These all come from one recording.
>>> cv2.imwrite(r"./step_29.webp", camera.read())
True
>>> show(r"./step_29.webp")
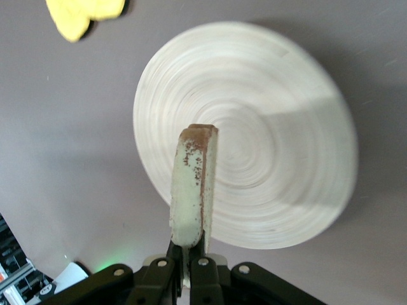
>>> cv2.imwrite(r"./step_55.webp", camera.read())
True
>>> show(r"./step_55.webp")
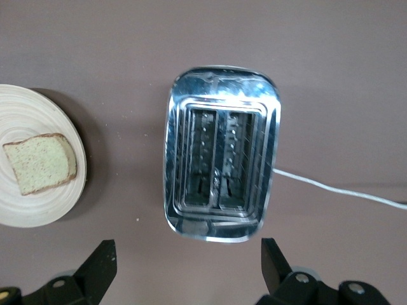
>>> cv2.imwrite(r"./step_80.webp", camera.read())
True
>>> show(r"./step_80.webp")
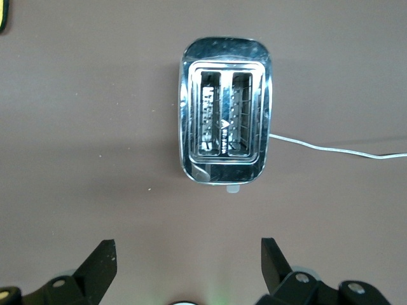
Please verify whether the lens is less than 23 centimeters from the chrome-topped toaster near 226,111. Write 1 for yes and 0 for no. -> 0
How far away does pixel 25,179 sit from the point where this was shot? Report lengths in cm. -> It's 60.5 centimeters away.
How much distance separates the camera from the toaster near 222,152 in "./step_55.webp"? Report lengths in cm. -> 33.7 centimeters from the camera.
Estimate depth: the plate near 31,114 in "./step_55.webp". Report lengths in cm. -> That's 49.7 centimeters.
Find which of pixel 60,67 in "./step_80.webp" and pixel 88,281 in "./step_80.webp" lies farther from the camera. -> Pixel 60,67 in "./step_80.webp" is deeper.
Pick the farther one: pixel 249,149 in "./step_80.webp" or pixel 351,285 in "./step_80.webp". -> That would be pixel 249,149 in "./step_80.webp".
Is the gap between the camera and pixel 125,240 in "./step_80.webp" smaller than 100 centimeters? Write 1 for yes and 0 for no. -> 1
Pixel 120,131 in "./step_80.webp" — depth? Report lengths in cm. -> Its depth is about 58.9 centimeters.
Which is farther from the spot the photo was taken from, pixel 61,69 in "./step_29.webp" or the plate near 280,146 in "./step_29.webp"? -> Pixel 61,69 in "./step_29.webp" is the farther one.
